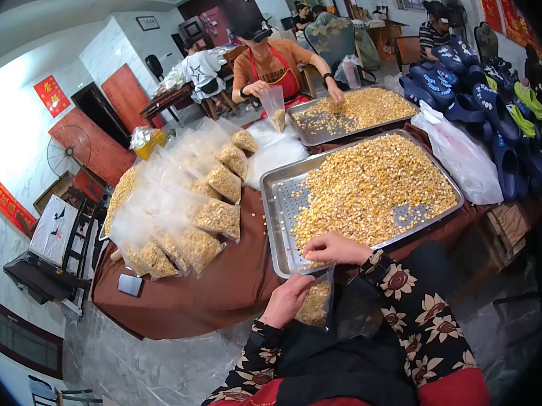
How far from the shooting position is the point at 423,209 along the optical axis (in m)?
0.502

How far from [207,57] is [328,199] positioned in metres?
2.751

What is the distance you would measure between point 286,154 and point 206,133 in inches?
13.10

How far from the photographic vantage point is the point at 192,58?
7.190 feet

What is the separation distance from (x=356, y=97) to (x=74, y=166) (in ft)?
13.859

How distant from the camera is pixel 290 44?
929 mm

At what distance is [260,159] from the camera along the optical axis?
859mm

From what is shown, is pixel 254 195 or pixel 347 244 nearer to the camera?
pixel 347 244

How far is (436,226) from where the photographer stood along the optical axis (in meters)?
0.443

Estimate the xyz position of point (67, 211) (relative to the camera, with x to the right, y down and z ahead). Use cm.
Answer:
(-289.6, 17.3, 190.8)

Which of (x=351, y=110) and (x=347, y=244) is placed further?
(x=351, y=110)

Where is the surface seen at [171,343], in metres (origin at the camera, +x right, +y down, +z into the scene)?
(-0.690, 1.027, 1.124)

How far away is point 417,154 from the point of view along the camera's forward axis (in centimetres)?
53.1

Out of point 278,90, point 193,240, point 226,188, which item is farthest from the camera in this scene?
point 278,90

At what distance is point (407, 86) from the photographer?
0.771 meters

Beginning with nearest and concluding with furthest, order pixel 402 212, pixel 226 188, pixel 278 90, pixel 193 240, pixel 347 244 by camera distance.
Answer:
pixel 347 244 < pixel 402 212 < pixel 193 240 < pixel 226 188 < pixel 278 90

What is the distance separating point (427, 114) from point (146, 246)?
122.8cm

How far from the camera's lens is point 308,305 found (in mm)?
491

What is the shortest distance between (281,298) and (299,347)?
213mm

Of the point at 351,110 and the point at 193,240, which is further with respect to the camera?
the point at 351,110

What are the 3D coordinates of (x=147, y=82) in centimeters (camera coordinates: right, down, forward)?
(-301.0, -295.8, 385.0)

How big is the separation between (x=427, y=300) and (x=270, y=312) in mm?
297

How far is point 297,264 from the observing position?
53.2 cm
